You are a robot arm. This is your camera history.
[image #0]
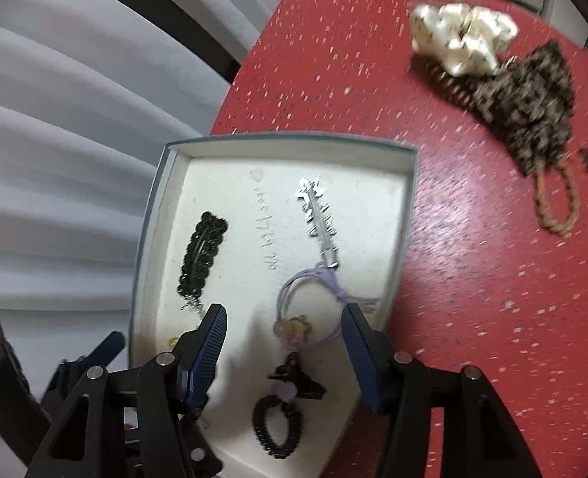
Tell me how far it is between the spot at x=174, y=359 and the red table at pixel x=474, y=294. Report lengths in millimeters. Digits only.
168
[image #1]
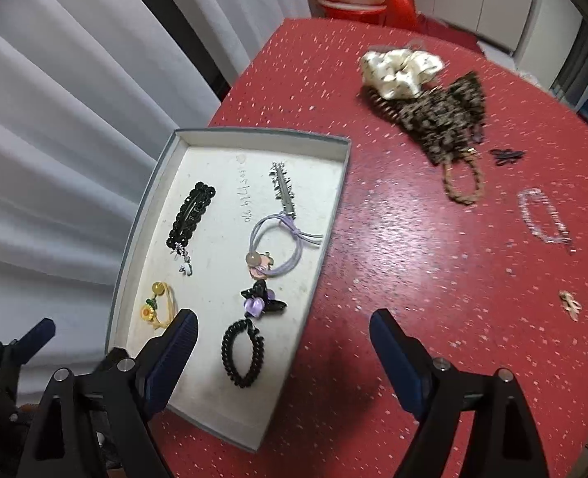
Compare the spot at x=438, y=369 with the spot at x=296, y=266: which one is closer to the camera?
spot at x=438, y=369
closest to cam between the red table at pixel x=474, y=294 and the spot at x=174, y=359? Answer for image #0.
spot at x=174, y=359
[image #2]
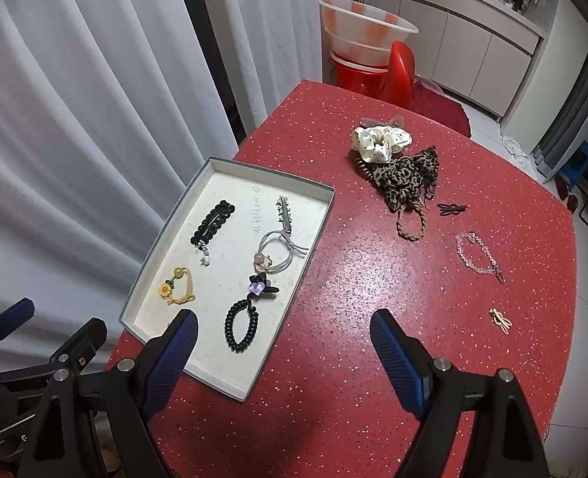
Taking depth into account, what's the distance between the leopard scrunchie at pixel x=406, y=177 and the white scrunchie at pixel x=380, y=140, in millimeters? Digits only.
80
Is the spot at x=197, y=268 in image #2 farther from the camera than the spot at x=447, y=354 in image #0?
yes
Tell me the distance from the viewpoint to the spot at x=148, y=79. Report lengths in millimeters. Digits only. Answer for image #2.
325
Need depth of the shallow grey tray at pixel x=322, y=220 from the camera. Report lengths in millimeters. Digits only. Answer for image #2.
323
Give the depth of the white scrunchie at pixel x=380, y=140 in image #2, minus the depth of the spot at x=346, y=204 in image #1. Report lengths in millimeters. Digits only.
136
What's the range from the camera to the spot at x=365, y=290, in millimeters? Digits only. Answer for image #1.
213
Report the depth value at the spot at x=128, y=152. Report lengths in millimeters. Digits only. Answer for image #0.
303
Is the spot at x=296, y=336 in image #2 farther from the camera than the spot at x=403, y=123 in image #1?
yes
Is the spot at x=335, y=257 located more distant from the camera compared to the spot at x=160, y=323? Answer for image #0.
no
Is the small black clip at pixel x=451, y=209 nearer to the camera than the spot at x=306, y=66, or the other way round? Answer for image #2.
small black clip at pixel x=451, y=209
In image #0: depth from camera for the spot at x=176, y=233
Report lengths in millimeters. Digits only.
226
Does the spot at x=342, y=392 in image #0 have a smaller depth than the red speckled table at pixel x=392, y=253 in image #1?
yes
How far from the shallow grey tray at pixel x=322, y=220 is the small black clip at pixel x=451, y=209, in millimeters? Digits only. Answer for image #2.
221
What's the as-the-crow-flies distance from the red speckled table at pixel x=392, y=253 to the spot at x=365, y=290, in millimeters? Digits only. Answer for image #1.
41
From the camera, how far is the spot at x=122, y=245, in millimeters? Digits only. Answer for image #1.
433
